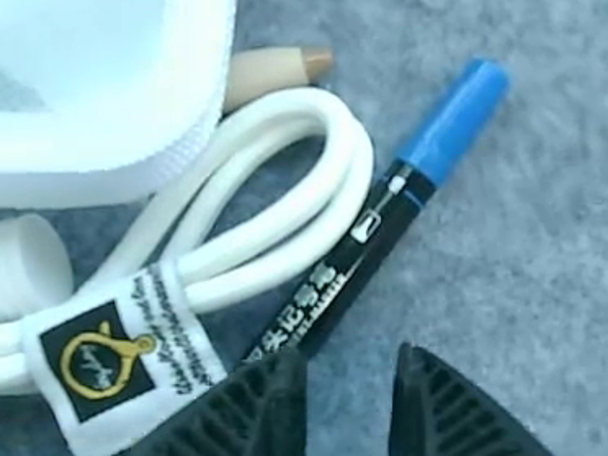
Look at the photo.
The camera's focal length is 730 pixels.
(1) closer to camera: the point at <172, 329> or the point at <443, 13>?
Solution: the point at <172, 329>
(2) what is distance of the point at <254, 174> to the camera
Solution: 14.9 cm
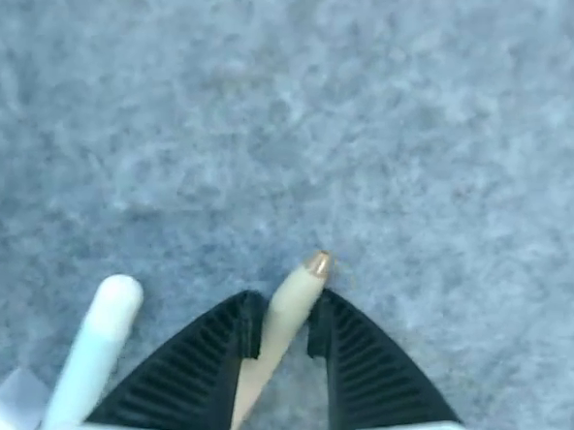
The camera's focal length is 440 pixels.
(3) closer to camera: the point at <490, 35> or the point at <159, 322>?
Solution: the point at <490, 35>
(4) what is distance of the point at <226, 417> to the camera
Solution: 9.2 cm
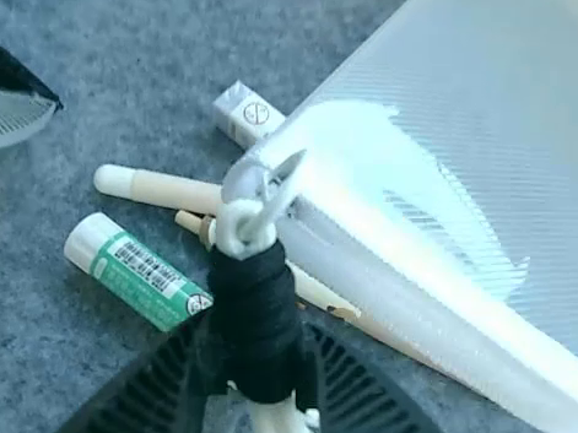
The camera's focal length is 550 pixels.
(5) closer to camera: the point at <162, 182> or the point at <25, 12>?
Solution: the point at <162, 182>
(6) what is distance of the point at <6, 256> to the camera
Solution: 20.3 cm
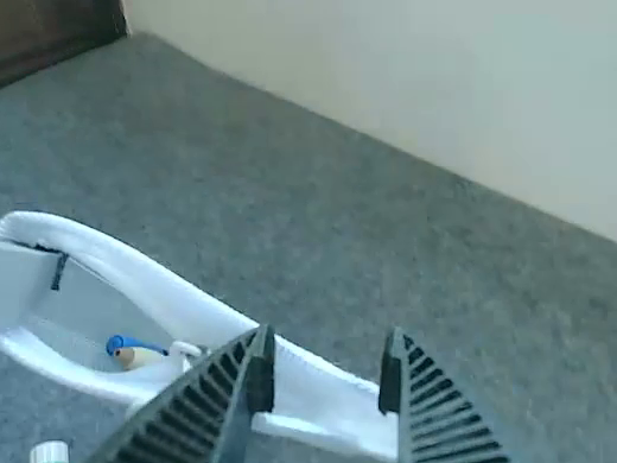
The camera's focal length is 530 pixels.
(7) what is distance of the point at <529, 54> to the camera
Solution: 36.8 cm
